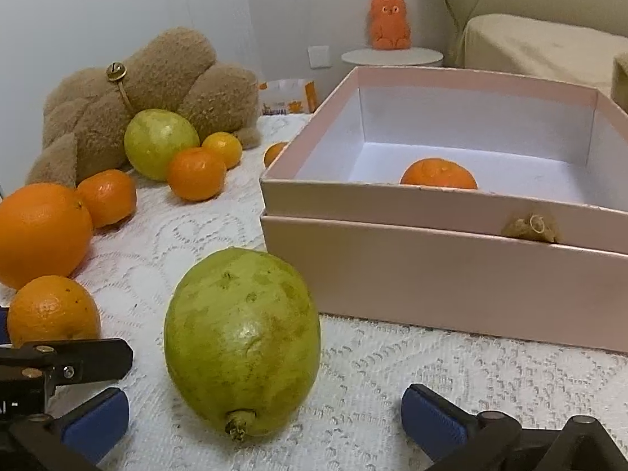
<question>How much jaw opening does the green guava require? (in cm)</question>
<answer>5.5cm</answer>
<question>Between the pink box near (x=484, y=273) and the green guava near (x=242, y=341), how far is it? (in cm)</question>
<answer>9.4cm</answer>
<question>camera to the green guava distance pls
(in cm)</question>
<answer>12.4cm</answer>
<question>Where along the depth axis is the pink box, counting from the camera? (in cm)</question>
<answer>14.2cm</answer>
